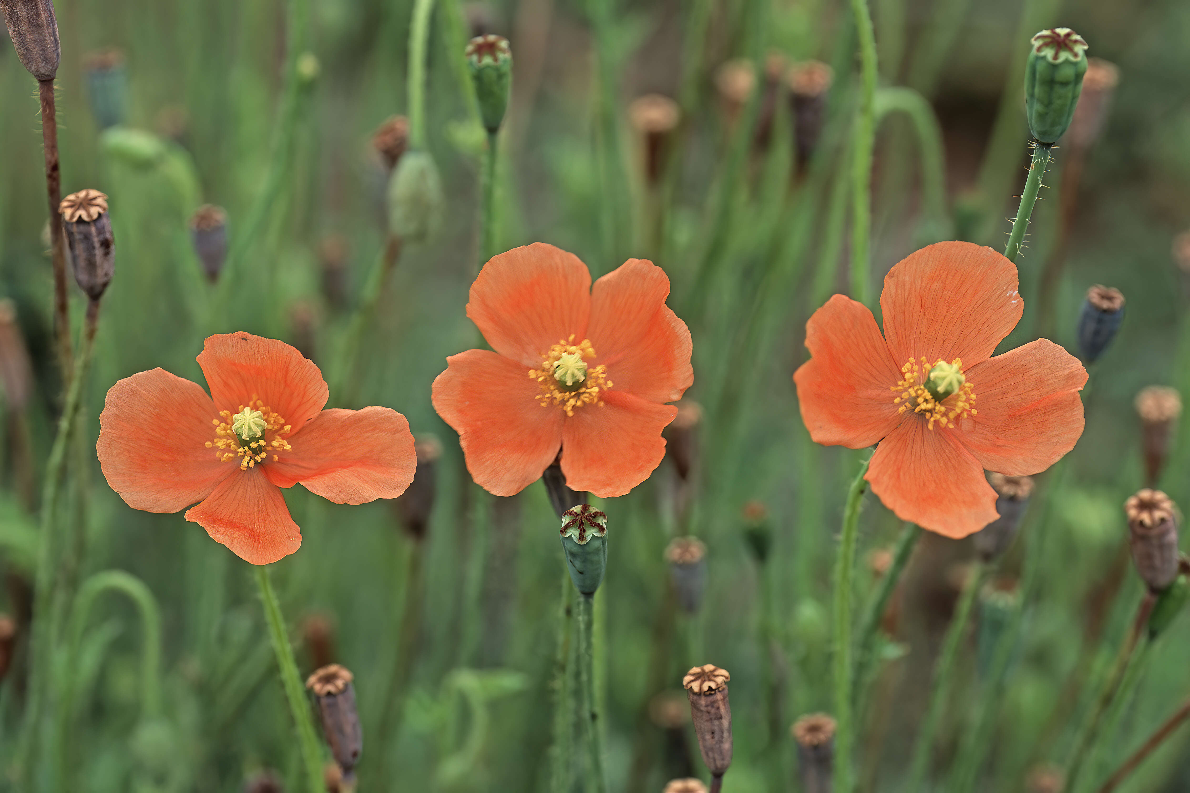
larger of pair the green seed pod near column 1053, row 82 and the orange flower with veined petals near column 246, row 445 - The orange flower with veined petals.
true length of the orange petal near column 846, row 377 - 0.02 m.
